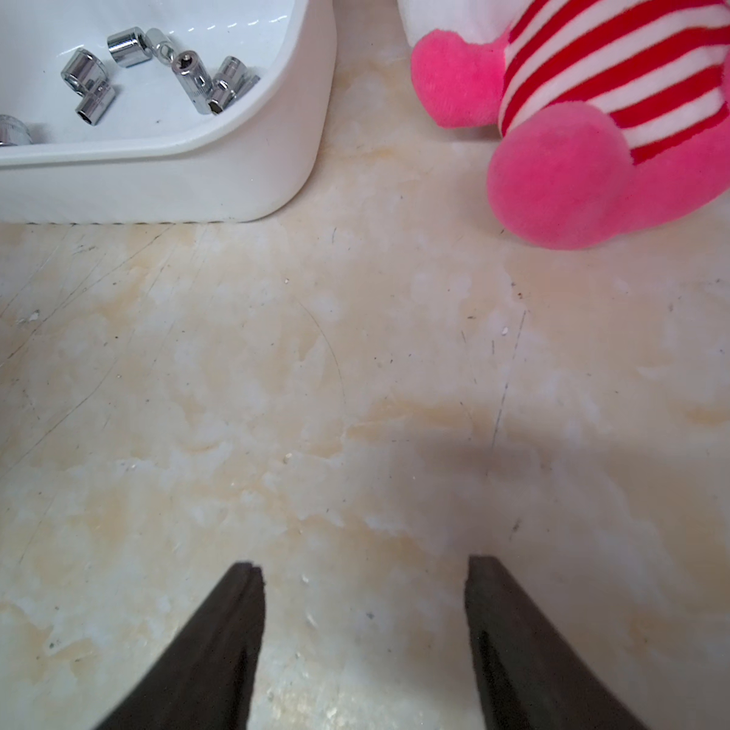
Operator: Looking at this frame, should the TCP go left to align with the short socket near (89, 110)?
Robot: Yes
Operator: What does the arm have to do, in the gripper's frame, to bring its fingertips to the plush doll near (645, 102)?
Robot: 9.2 centimetres to the right; 9.8 centimetres up; 9.2 centimetres forward
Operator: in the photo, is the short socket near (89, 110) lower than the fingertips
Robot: No
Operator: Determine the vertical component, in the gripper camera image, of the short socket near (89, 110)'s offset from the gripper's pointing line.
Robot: 10.4 centimetres up
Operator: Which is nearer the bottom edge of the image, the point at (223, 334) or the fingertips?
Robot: The fingertips
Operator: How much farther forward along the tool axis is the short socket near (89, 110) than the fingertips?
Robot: About 23.8 centimetres
